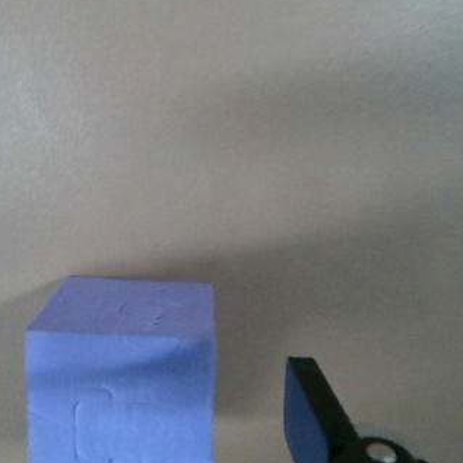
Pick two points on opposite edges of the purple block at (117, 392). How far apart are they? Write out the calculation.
True size ≈ 5.7 cm
Endpoints: (27, 392), (214, 394)
Size in the image = sqrt((214 - 27)^2 + (394 - 392)^2) = 187 px
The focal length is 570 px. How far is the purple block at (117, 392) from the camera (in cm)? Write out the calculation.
Distance = focal length * true size / size in the image = 570 * 5.7 / 187 = 17.4 cm
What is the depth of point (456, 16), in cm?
22.1
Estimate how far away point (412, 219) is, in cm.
23.0
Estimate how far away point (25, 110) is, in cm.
23.3
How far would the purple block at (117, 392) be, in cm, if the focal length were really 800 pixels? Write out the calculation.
Distance = focal length * true size / size in the image = 800 * 5.7 / 187 = 24.4 cm
